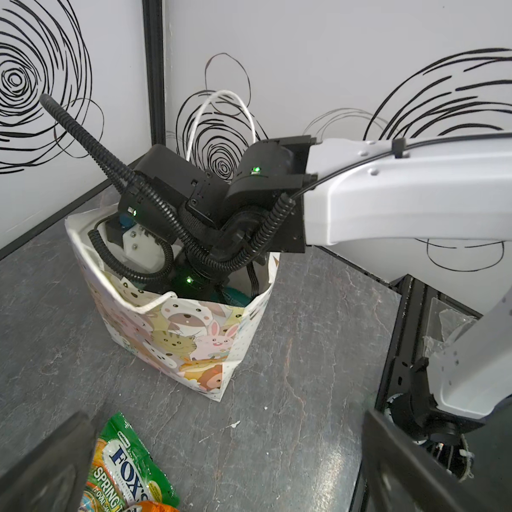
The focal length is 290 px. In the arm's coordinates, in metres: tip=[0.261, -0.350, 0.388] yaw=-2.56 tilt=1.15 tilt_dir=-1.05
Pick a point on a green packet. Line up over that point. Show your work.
Green packet: at (126, 478)
Spot straight below the gripper: (189, 485)
Error right in the picture ≈ -0.078 m
Error up in the picture ≈ 0.003 m
Picture right, in the arm's axes = (cos(yaw), sin(yaw)) = (cos(-2.56), sin(-2.56)) = (-0.836, -0.549)
Picture up, in the arm's axes = (-sin(yaw), cos(yaw)) = (0.549, -0.836)
Move = error right × picture right + error up × picture up = -0.078 × (-0.836, -0.549) + 0.003 × (0.549, -0.836) = (0.067, 0.040) m
New position = tip + move = (0.261, -0.350) + (0.067, 0.040) = (0.328, -0.310) m
Length of the move = √(0.067² + 0.040²) = 0.078 m
Lined up before moving (within 0.02 m)? 0.078 ≥ 0.02, so no
